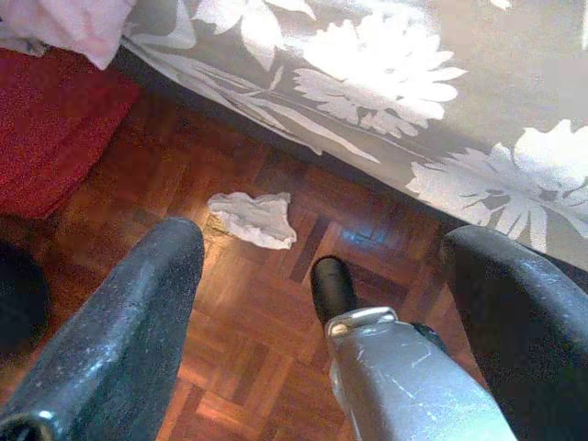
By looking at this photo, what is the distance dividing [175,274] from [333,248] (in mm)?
607

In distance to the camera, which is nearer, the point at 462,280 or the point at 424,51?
the point at 462,280

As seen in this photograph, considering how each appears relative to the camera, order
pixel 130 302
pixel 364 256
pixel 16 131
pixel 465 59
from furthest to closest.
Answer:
pixel 364 256 > pixel 16 131 > pixel 465 59 > pixel 130 302

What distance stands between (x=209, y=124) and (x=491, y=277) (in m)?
0.665

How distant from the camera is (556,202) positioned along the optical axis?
0.906 feet

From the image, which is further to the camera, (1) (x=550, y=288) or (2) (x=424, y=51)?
(2) (x=424, y=51)

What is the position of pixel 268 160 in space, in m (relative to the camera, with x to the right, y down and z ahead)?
(-0.051, -0.106, 0.678)

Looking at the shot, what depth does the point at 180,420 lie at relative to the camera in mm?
699

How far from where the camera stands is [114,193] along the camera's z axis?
2.299ft

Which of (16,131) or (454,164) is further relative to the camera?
(16,131)

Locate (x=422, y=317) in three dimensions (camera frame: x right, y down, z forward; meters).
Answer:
(0.224, 0.176, 0.665)

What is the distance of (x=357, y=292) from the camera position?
67.3 centimetres

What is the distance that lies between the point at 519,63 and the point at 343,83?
4.23 inches

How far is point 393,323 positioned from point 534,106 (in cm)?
21.0

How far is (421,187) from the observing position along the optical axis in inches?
14.32

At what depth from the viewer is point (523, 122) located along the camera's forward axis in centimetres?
23.5

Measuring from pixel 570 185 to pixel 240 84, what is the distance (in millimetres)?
269

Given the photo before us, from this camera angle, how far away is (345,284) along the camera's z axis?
0.636 meters

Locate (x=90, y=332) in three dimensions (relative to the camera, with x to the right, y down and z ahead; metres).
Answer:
(-0.032, 0.017, 0.057)

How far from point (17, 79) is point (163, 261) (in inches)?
21.81

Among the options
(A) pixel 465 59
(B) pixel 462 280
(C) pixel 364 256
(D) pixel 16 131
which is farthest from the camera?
(C) pixel 364 256

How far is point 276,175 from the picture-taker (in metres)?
0.677

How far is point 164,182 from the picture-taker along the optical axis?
69.3cm
